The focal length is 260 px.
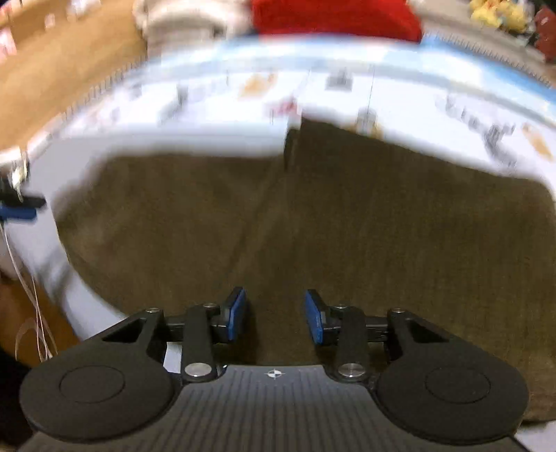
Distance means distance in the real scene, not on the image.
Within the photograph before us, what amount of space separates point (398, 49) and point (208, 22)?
0.666 m

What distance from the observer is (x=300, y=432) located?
0.127 feet

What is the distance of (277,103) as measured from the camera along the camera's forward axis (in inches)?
16.83

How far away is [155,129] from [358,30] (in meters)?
0.697

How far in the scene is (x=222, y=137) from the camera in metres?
0.381

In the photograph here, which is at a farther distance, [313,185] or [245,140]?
[245,140]

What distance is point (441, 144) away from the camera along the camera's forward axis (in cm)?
30.9

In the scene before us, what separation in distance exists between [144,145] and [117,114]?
0.999 ft

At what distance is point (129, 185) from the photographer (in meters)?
0.279

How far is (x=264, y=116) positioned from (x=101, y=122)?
514 millimetres

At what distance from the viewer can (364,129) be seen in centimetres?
34.6

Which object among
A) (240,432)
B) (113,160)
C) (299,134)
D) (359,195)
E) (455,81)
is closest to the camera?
(240,432)

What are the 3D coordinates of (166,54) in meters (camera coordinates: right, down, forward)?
(-0.490, -0.810, 0.894)

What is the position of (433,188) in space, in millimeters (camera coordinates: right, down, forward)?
(133, -38, 187)

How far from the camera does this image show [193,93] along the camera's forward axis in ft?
1.746

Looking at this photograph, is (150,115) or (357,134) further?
(150,115)

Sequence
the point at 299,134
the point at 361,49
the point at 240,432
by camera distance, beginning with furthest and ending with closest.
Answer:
the point at 361,49
the point at 299,134
the point at 240,432

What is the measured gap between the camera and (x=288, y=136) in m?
0.248

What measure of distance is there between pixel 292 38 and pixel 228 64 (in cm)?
29.2

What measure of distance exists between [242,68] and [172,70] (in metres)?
0.315

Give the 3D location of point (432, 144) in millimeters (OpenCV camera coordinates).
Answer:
(228, -130, 311)

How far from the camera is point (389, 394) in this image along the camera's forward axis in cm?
4.6

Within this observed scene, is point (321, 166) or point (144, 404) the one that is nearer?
point (144, 404)
